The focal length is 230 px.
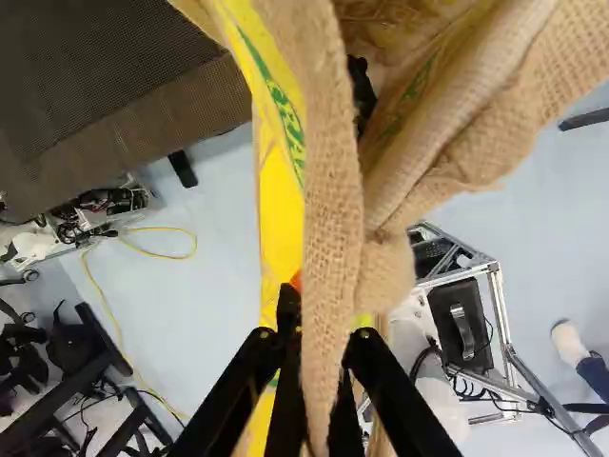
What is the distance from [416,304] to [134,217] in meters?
1.19

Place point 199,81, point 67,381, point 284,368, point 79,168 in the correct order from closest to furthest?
point 284,368
point 199,81
point 79,168
point 67,381

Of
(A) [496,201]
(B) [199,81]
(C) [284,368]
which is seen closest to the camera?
(C) [284,368]

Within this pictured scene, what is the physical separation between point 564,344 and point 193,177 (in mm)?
2097

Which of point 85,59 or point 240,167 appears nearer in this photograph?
point 85,59

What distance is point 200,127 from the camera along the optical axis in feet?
1.47

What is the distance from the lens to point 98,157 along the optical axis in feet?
1.59

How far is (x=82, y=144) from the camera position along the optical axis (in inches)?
18.84

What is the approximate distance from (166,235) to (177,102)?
3.366ft

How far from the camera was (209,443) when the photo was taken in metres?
0.08

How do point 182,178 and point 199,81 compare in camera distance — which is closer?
point 199,81

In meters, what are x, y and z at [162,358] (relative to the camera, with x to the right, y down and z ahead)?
(-1.043, 0.833, 1.546)

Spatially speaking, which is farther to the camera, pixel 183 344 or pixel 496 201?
pixel 183 344

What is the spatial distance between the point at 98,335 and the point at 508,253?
249.8 cm

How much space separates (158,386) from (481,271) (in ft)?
7.00

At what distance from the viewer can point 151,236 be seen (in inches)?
50.22

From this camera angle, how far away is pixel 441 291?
0.61 meters

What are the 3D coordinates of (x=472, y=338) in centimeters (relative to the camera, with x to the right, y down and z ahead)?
(44.1, 27.9, 62.1)

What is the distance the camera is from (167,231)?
1254 millimetres

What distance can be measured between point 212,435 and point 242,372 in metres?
0.03

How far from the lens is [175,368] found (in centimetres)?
156.0

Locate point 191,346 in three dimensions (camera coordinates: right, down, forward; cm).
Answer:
(-80.1, 71.3, 148.2)

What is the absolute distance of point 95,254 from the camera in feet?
4.47
